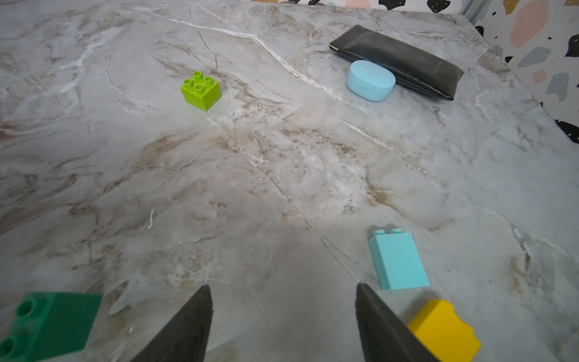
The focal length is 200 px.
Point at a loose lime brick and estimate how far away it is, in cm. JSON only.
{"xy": [200, 89], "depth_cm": 22.6}
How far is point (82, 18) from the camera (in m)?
0.319
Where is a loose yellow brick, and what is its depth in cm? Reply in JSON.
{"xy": [443, 332], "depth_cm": 14.1}
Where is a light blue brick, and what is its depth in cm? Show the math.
Position in the image: (398, 261)
Endpoints: (374, 265), (418, 254)
Size in the image = sqrt((418 - 374)**2 + (265 - 254)**2) = 45 px
Actual size ~ 3.6 cm
Depth = focal length * actual size / size in the image = 200 * 3.6 / 45 = 16.0 cm
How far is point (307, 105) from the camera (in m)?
0.259
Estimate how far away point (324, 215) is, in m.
0.191
